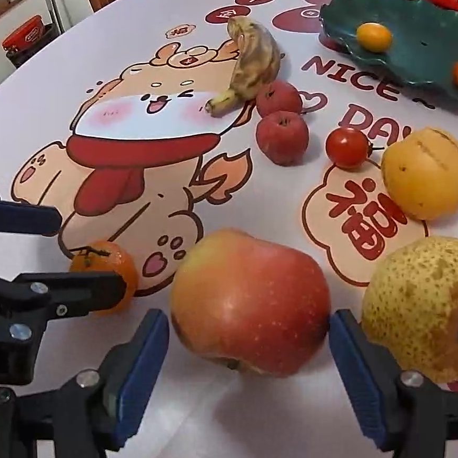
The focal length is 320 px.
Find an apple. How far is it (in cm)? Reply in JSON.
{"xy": [248, 299], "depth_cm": 10.5}
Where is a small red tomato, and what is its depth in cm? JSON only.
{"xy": [348, 145], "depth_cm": 19.0}
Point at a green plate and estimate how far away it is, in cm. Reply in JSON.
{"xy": [432, 38], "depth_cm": 28.1}
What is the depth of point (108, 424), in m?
0.06
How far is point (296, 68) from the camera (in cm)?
27.0
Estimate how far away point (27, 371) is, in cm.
7.2
